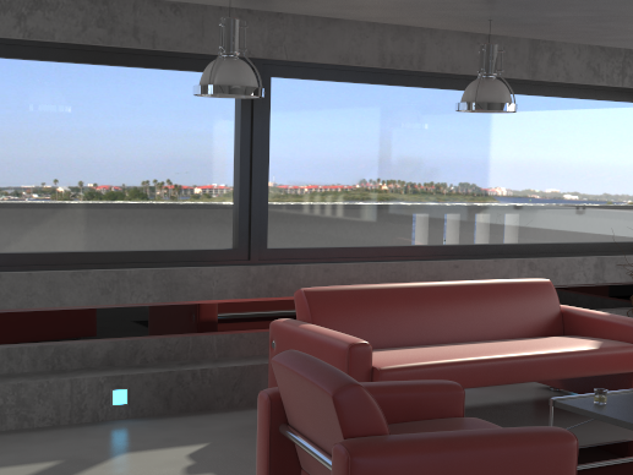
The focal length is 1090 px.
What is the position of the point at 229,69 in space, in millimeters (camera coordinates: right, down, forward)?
(-466, -898, 5883)

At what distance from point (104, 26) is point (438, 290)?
9.67 ft

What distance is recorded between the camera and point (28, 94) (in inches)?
283

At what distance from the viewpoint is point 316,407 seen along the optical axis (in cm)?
448

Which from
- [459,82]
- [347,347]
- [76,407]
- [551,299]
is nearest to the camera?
[347,347]

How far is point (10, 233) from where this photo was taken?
7.18 m

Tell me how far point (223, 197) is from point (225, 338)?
3.37 ft

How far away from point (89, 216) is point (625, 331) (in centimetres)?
387

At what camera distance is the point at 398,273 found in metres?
8.60

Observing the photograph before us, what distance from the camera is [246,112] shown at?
7.93 m

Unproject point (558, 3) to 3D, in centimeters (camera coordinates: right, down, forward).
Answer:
(134, -129, 609)

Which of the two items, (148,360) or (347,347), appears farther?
(148,360)

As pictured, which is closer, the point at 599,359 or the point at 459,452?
the point at 459,452

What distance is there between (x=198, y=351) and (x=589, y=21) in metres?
3.45

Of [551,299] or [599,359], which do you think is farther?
[551,299]

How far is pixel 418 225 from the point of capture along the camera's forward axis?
8836mm

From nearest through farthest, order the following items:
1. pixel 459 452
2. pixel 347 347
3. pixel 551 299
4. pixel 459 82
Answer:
pixel 459 452 < pixel 347 347 < pixel 551 299 < pixel 459 82

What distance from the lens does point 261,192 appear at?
8.04 meters

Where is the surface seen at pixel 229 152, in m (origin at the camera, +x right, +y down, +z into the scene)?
(-0.63, -0.61, 7.94)

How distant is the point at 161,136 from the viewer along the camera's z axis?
766 cm

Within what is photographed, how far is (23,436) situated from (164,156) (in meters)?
2.21

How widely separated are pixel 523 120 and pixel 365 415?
5.54 metres

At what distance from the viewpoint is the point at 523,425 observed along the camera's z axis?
7.32 metres
